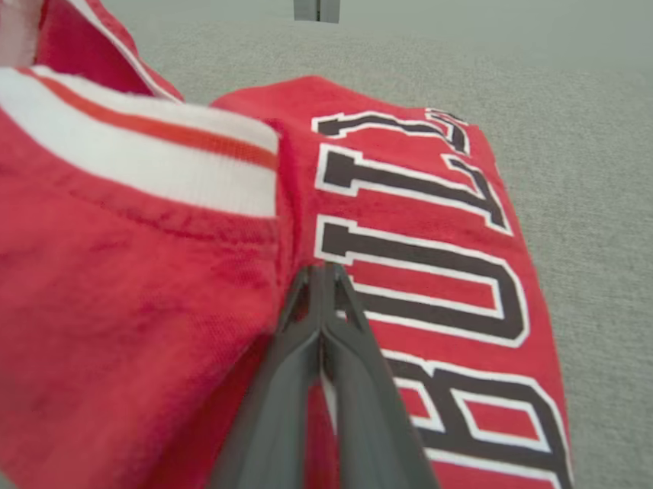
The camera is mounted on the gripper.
- deeper of the point at 651,129 and the point at 544,228: The point at 651,129.
- more distant of the point at 410,51 / the point at 587,376: The point at 410,51.
- nearer to lens (the point at 612,225 / the point at 622,481): The point at 622,481.
- estimated depth of the point at 514,166: 191 millimetres.
- the point at 587,376 / the point at 410,51 distance: 245 millimetres.
